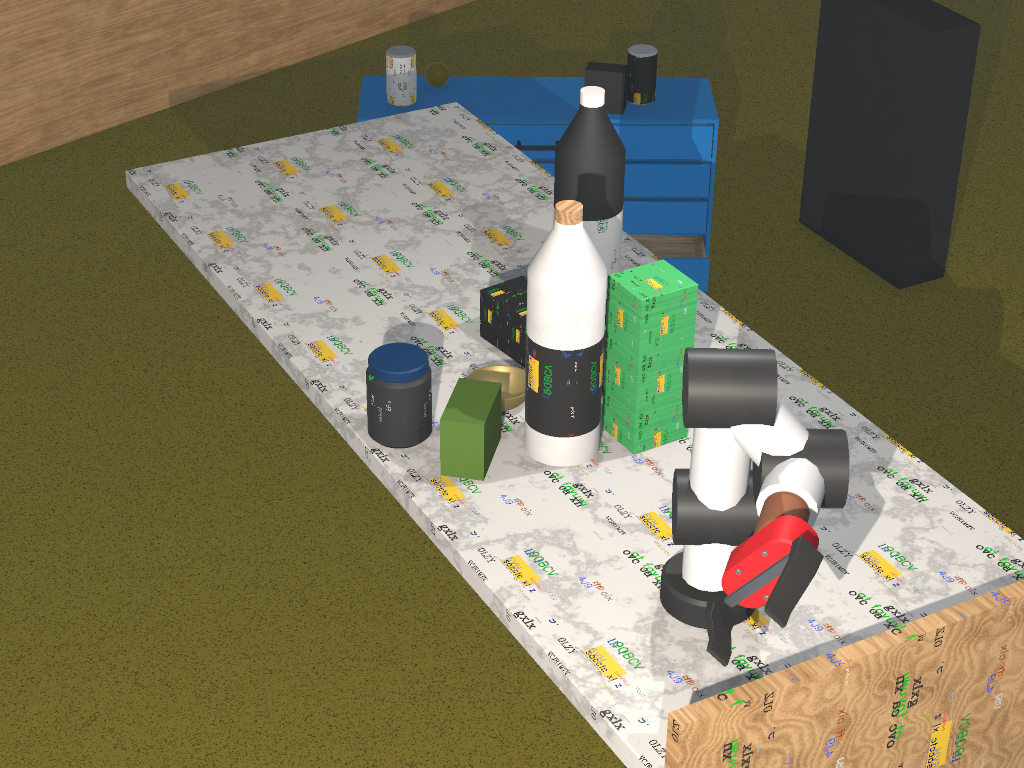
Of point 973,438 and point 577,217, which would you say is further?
point 973,438

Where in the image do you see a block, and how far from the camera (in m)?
(470, 429), 2.159 m

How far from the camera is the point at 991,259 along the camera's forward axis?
15.417 feet

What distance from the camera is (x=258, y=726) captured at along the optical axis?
10.628 ft

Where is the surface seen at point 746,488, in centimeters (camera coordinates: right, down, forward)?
(23.2, 10.4, 191.3)

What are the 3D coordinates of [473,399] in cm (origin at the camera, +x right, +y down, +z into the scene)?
(-4.4, 1.8, 219.8)

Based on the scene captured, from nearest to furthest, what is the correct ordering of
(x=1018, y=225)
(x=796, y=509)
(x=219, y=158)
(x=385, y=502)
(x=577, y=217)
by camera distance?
1. (x=796, y=509)
2. (x=577, y=217)
3. (x=219, y=158)
4. (x=385, y=502)
5. (x=1018, y=225)

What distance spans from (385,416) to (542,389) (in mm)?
188

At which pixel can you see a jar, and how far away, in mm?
[399,395], 2201 mm

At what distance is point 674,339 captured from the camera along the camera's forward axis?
2.187 metres

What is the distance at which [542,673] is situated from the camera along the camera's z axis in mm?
3364

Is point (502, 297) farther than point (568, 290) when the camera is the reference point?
Yes

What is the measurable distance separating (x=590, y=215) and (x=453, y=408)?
364 mm

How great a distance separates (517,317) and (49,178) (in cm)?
293.8

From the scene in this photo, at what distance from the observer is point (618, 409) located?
2.243 meters

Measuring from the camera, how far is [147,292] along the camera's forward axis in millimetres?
4507

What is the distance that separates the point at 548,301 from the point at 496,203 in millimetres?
707

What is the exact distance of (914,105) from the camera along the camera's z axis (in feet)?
14.234

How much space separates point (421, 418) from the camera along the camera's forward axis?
2.230 metres
